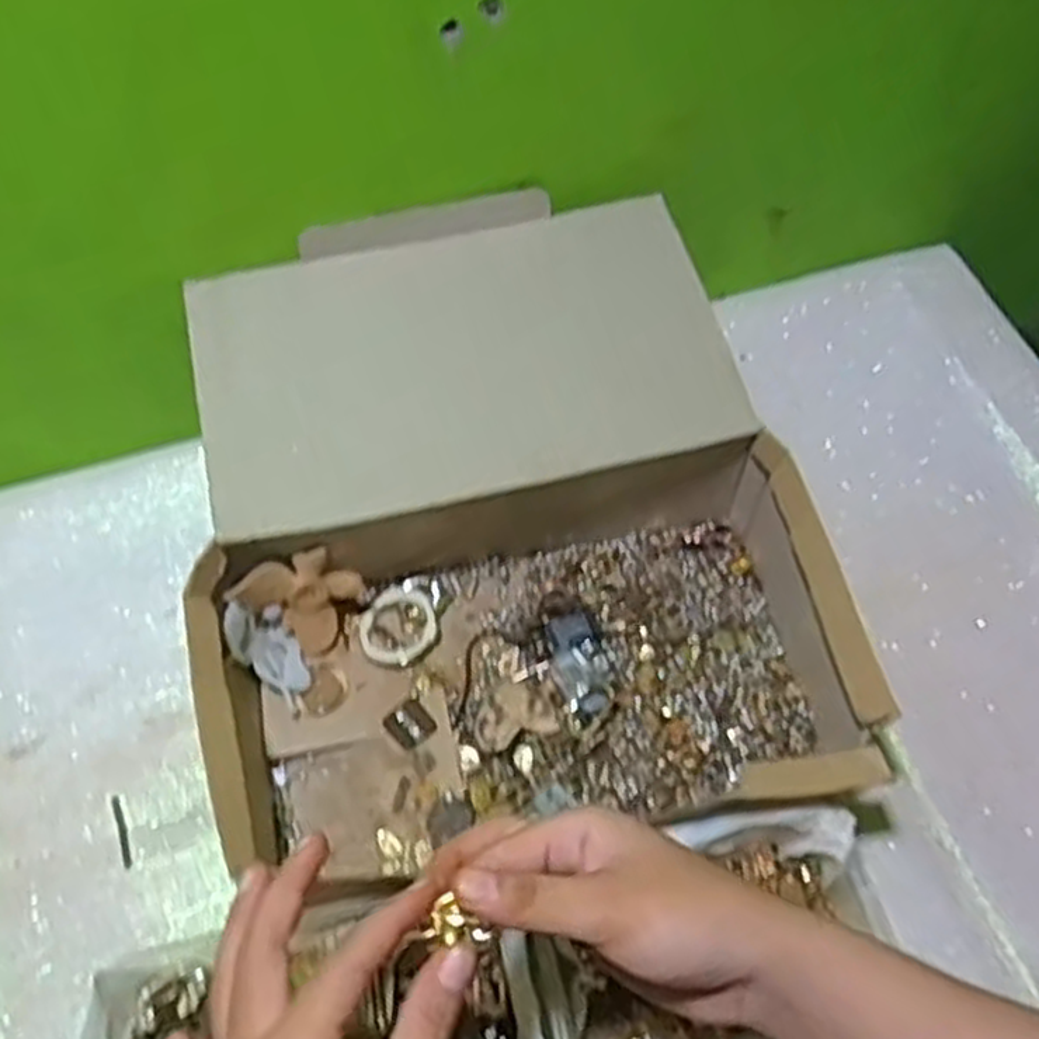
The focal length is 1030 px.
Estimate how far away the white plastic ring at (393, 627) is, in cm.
64.7
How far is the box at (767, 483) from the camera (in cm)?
61.5
